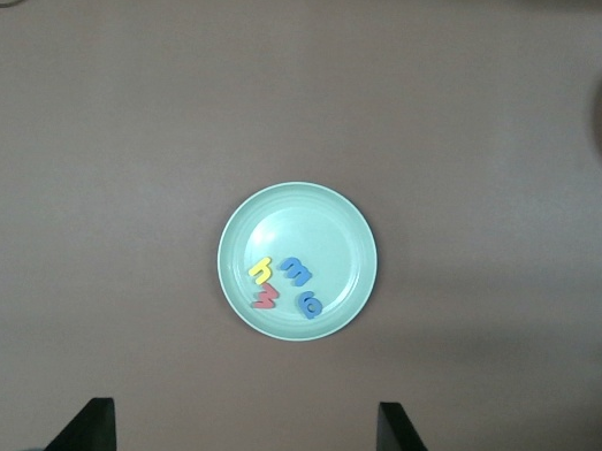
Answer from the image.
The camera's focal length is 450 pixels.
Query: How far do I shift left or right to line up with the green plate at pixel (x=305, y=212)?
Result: right: 4.9 cm
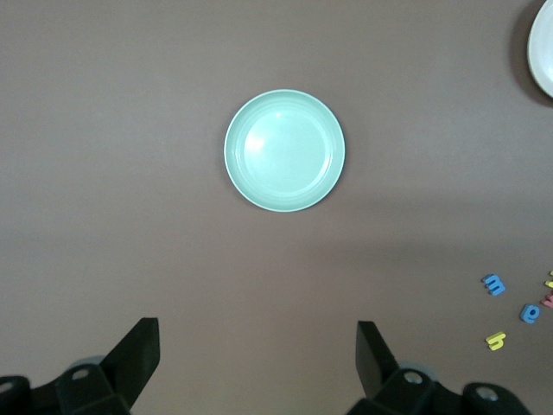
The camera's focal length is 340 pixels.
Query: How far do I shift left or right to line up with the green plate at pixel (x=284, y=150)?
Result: right: 1.9 cm
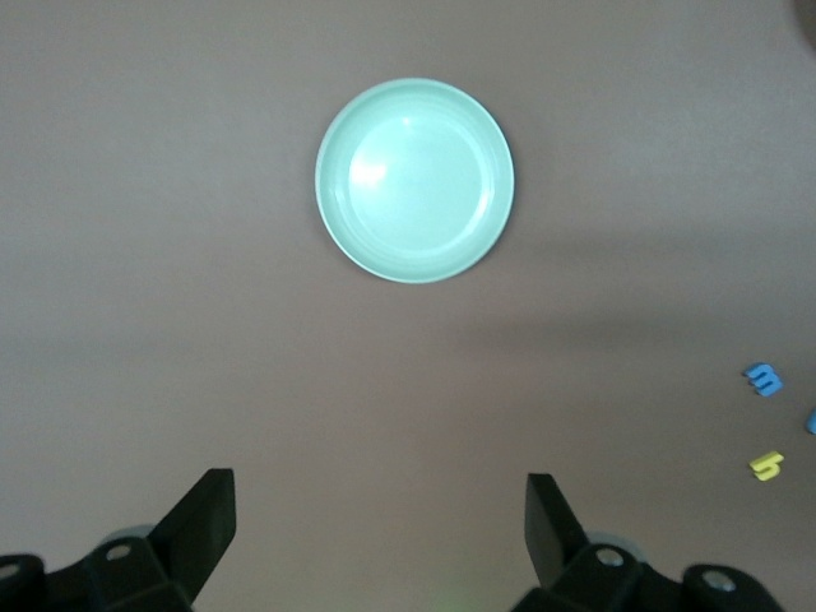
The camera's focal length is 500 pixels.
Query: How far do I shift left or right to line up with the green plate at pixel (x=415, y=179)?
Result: right: 1.3 cm
